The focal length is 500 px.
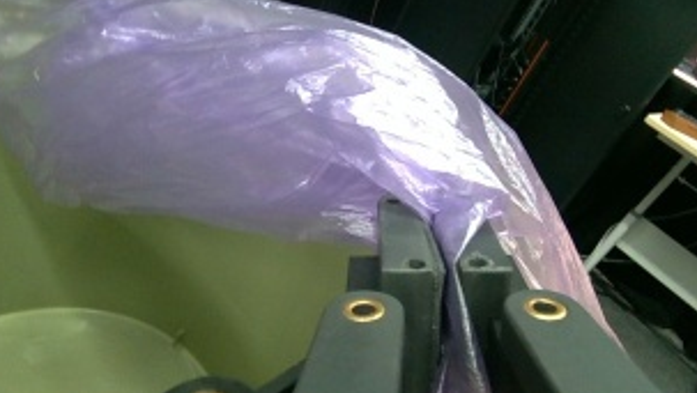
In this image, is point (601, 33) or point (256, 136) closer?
point (256, 136)

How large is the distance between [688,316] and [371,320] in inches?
88.29

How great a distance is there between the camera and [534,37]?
189.6 centimetres

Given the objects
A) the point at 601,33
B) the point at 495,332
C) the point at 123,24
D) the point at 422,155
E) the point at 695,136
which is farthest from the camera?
the point at 601,33

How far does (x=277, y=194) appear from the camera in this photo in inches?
5.09

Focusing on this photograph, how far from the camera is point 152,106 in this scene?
13.8 centimetres

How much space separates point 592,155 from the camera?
5.143 ft

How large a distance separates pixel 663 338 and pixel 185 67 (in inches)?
87.50

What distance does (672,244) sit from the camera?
1.687m

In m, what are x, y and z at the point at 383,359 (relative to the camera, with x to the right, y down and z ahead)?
(0.004, 0.020, 0.061)

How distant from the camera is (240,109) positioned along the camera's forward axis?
0.128m

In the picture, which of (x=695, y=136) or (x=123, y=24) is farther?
(x=695, y=136)

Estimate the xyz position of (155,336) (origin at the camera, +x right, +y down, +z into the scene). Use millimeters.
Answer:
(-109, 79, 292)

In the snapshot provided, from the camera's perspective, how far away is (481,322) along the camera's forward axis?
0.260ft

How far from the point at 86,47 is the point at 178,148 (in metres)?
0.048

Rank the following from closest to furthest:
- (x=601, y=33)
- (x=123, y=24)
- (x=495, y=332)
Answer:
(x=495, y=332) → (x=123, y=24) → (x=601, y=33)

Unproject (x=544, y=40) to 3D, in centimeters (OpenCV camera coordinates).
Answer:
(75.7, -60.5, 187.6)

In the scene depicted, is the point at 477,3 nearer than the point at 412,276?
No

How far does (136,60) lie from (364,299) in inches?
4.31

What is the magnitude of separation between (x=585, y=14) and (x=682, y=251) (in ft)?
2.970

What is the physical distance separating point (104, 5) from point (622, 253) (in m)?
2.107

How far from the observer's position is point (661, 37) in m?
1.412

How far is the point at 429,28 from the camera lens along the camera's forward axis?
5.087ft
